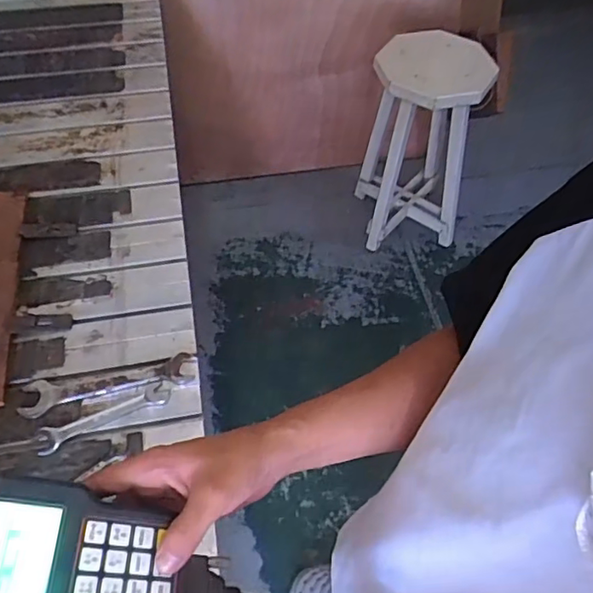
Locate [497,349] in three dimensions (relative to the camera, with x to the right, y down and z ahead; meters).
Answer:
(0.124, 0.033, 0.356)

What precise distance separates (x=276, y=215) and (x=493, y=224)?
794 mm

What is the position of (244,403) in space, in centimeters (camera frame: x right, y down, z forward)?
(-15.5, 31.7, 171.1)

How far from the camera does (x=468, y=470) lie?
34.8 cm

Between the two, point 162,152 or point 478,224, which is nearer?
point 162,152

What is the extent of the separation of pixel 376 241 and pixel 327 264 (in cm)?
19.0

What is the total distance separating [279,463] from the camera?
43.3 centimetres

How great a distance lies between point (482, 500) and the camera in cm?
32.7

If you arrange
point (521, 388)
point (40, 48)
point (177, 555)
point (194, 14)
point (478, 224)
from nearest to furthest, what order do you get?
1. point (521, 388)
2. point (177, 555)
3. point (40, 48)
4. point (194, 14)
5. point (478, 224)

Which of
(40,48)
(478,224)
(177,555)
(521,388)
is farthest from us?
(478,224)

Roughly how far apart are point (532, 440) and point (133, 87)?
1.232 metres

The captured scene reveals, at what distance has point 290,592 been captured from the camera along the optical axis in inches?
52.73

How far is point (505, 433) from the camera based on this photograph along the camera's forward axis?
12.71 inches

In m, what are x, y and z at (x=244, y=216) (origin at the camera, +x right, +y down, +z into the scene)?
(-0.186, -0.287, 2.079)

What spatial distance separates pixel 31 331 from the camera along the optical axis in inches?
35.88

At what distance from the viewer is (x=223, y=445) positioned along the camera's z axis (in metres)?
0.419

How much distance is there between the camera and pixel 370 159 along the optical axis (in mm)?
2023

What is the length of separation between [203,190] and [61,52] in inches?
31.15

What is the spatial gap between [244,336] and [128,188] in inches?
31.04

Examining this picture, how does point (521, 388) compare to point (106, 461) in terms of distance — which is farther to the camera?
point (106, 461)

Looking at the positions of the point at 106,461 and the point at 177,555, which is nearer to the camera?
the point at 177,555

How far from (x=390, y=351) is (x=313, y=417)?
1.390m

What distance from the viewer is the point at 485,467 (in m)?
0.332
